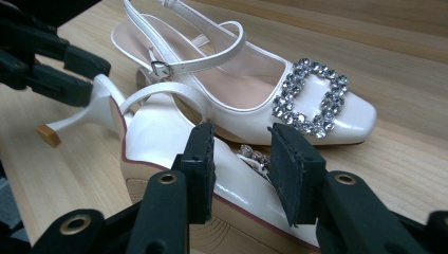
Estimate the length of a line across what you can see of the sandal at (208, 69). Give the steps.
True span ~ 22.4 cm
Endpoints: (118, 25), (358, 142)
Apparent span = sqrt((358 - 118)**2 + (142 - 25)**2) = 267 px
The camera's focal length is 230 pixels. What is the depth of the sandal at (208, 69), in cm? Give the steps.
Distance from the camera = focal length * true span / apparent span = 230 * 22.4 / 267 = 19.3 cm
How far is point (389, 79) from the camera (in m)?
0.195
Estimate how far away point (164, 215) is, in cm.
5.4
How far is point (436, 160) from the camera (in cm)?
15.0
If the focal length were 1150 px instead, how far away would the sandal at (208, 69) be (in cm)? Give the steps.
Distance from the camera = focal length * true span / apparent span = 1150 * 22.4 / 267 = 96.5 cm
